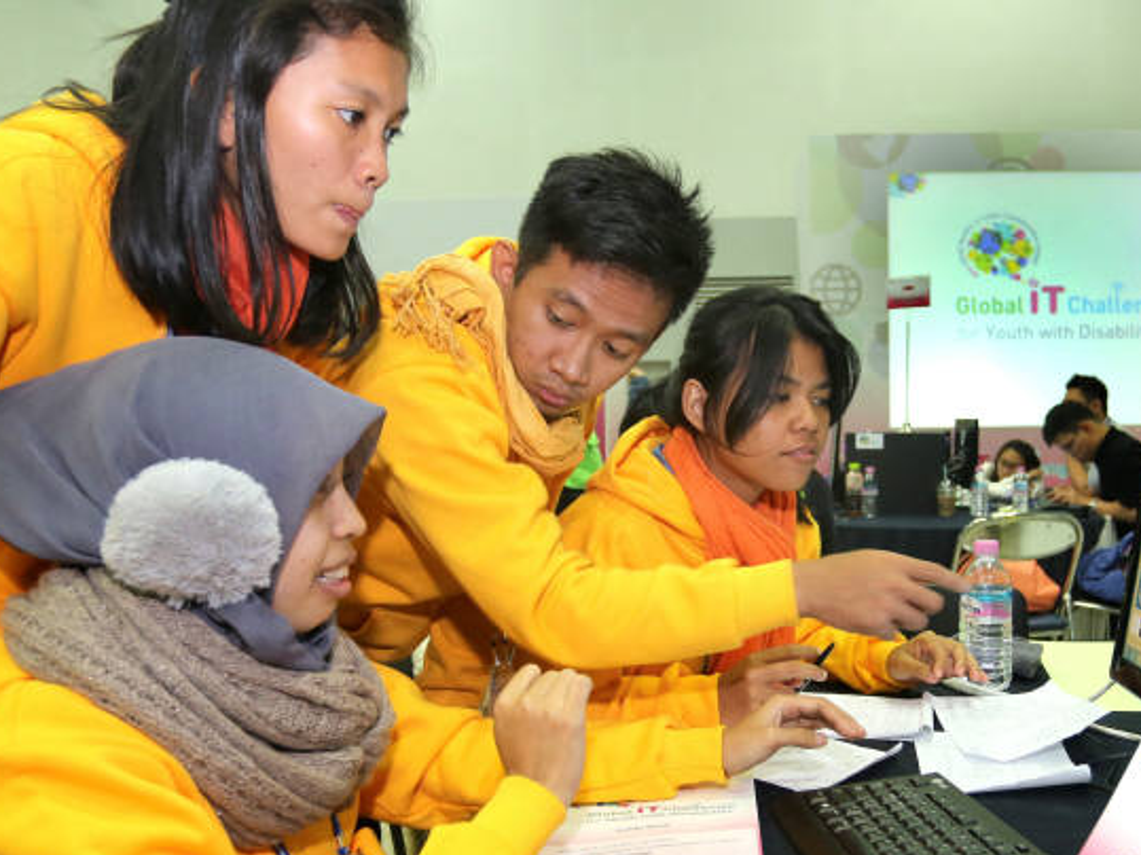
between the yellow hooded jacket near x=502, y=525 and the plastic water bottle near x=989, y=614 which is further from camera The plastic water bottle
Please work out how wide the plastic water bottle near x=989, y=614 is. 0.07 m
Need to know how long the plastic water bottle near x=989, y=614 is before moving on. 0.20 m
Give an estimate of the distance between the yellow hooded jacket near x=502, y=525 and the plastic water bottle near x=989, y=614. 0.74 m
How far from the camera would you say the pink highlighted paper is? 0.92 m
